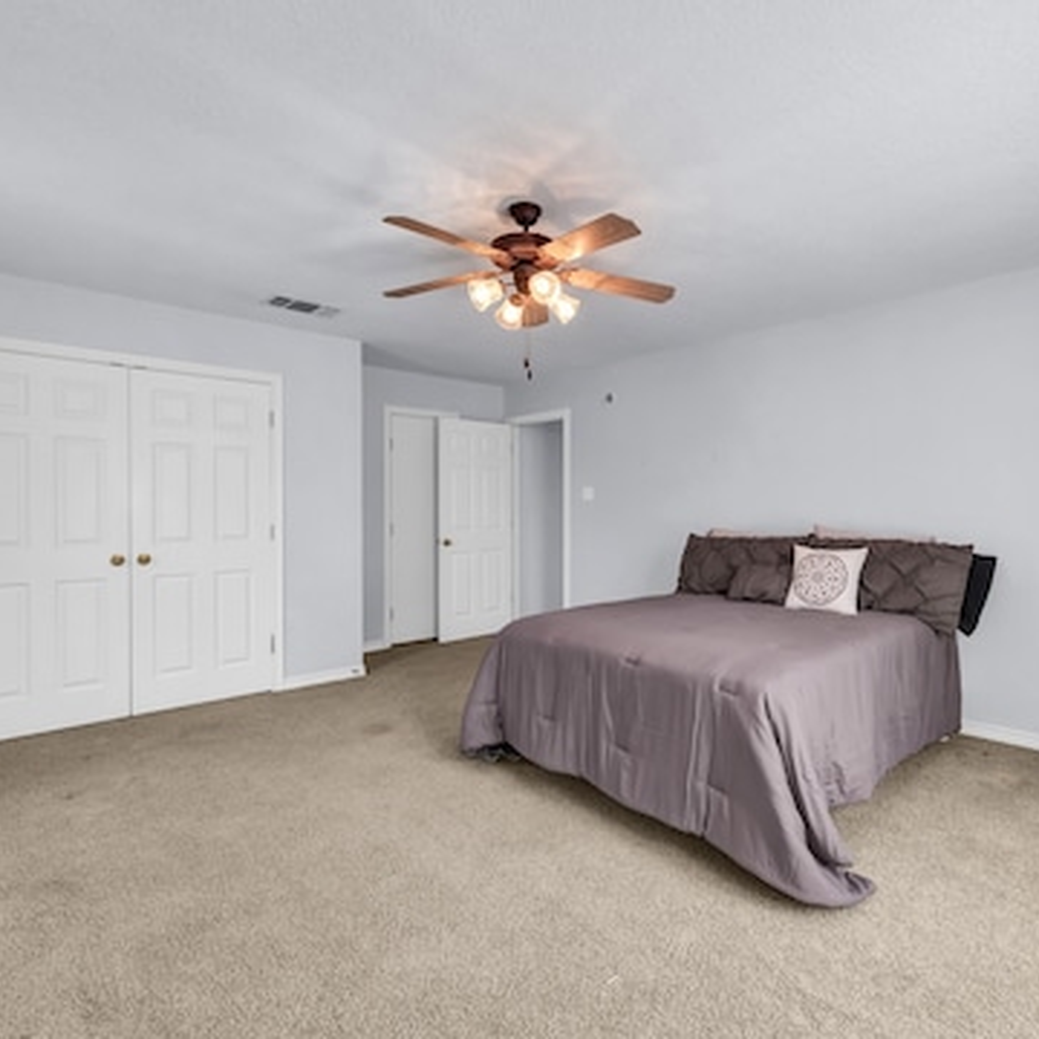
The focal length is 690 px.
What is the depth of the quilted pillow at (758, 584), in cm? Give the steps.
Edges: (730, 580), (789, 586)
Physical span ≈ 32.2 cm
Span in pixels = √((789 − 730)² + (586 − 580)²) = 59 px
Distance = focal length × physical span / span in pixels = 690 × 32.2 / 59 = 376.6 cm
